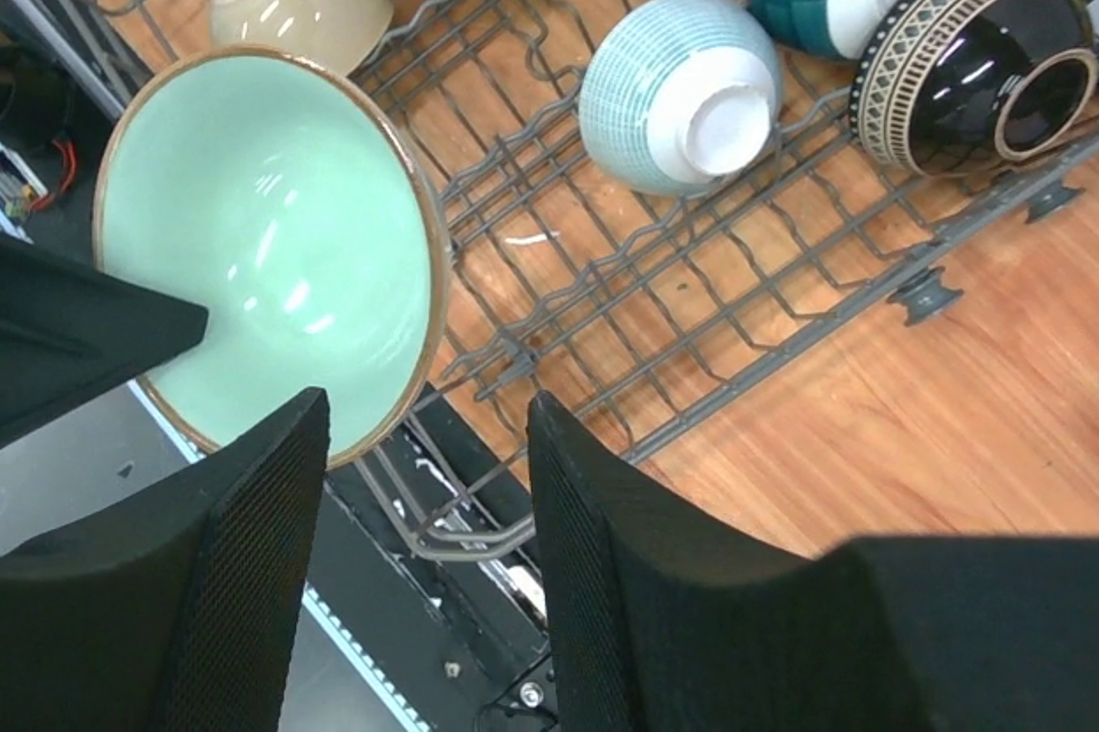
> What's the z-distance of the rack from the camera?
Around 18.2 inches.
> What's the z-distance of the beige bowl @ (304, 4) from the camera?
Around 16.5 inches.
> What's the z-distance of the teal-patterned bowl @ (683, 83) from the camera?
Around 14.5 inches.
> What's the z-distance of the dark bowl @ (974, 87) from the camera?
Around 13.3 inches.
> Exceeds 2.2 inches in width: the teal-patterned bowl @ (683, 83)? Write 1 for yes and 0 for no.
1
